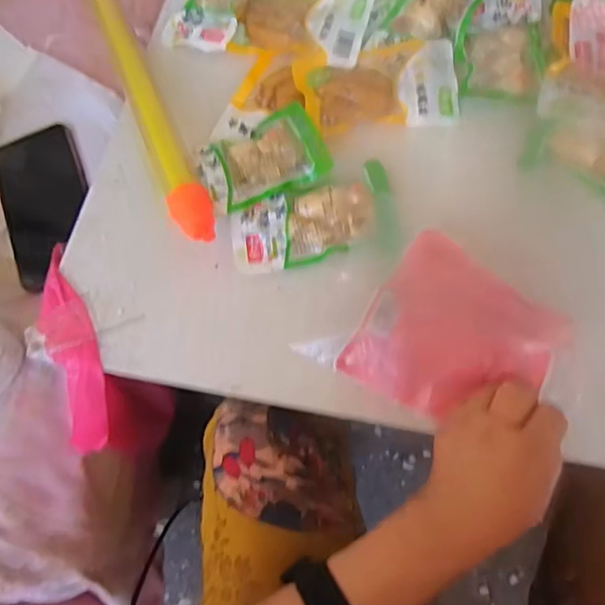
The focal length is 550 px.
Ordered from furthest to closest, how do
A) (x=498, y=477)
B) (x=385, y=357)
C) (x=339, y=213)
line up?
(x=339, y=213), (x=385, y=357), (x=498, y=477)

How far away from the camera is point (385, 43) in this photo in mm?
479

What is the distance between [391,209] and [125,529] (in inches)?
15.49

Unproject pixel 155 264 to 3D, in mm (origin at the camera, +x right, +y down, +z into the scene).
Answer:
(-115, -31, 445)

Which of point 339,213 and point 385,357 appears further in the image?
point 339,213

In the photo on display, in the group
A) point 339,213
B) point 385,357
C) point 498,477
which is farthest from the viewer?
point 339,213

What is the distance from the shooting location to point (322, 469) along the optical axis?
0.423 meters

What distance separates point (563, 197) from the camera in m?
0.415

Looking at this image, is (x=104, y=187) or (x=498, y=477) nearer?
(x=498, y=477)

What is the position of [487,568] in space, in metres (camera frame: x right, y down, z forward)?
(0.254, 0.363, 0.757)

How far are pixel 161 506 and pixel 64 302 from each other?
37.5 cm

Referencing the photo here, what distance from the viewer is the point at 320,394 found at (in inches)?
15.79

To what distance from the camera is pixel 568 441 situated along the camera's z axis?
38.6 centimetres

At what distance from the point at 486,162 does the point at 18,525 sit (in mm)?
464

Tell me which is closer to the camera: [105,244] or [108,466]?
[105,244]

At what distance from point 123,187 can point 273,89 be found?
15.2 centimetres

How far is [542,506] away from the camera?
12.72 inches

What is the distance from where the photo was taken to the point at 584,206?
41.0cm

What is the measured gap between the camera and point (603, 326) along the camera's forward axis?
40.4 centimetres

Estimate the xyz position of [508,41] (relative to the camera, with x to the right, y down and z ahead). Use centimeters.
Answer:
(17.6, -22.3, 45.5)

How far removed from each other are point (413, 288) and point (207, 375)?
0.537ft

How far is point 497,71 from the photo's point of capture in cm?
45.3

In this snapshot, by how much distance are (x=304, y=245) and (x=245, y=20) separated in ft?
0.791
